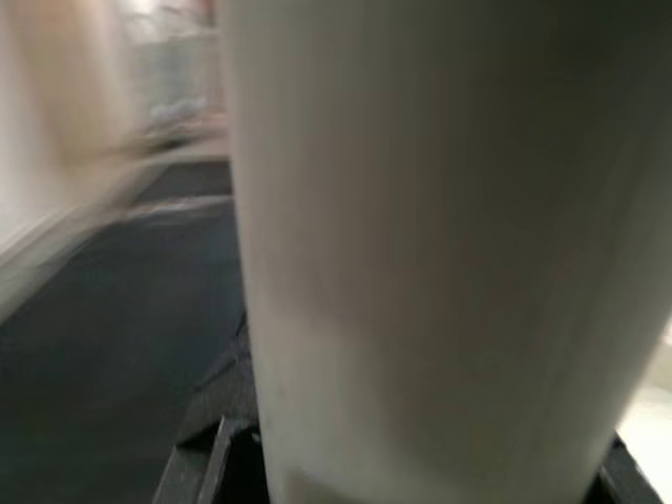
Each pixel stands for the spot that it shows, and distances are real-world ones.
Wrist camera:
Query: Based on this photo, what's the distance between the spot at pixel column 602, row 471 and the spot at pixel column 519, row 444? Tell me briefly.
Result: Estimated: 0.7 inches.
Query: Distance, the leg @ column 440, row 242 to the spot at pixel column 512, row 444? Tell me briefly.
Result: approx 1.2 inches
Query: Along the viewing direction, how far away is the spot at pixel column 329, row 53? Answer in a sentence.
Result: Its depth is about 1.5 inches.
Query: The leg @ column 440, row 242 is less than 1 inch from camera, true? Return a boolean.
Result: false
